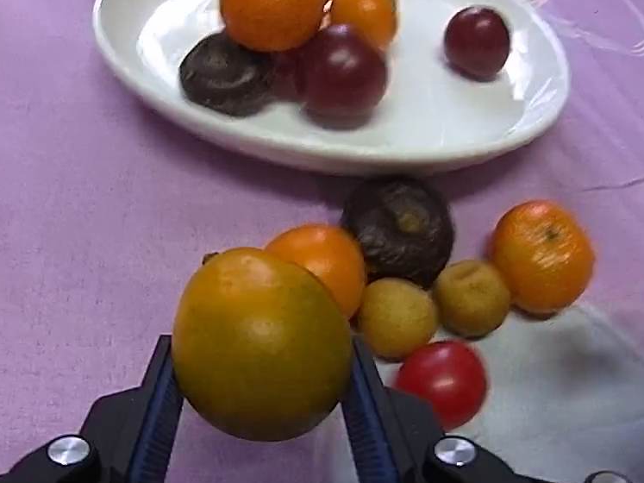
Compared with the dark wrinkled fruit at (400,228), is the greenish-orange citrus fruit at (261,348) down or up in the picture?

down

If the fingers spread to 20 millimeters, is the greenish-orange citrus fruit at (261,348) too wide for them?

yep

Relative to the camera, is the dark wrinkled fruit at (400,228) closer or farther than the greenish-orange citrus fruit at (261,348)?

farther

Could you check if the greenish-orange citrus fruit at (261,348) is to the left or right of the dark wrinkled fruit at (400,228) in this image?

left

